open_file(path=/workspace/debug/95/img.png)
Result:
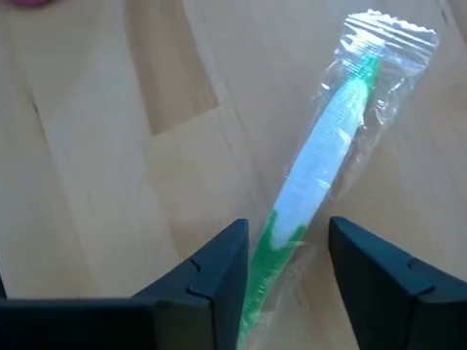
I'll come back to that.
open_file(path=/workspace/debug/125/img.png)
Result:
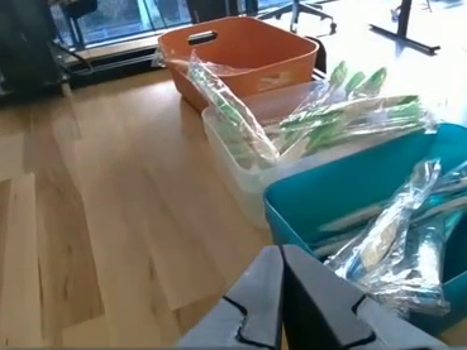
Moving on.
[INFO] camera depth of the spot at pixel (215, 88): 41 centimetres
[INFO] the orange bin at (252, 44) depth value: 59 centimetres
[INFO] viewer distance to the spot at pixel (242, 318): 7 centimetres
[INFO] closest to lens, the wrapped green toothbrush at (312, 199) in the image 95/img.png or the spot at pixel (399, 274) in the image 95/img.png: The spot at pixel (399, 274) in the image 95/img.png
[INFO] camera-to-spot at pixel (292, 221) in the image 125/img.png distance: 31 centimetres
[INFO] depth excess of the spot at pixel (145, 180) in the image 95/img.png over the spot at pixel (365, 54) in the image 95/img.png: 3 centimetres
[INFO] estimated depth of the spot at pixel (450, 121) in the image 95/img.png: 8 centimetres
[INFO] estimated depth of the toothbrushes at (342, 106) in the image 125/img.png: 36 centimetres
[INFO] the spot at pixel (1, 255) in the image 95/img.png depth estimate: 13 centimetres
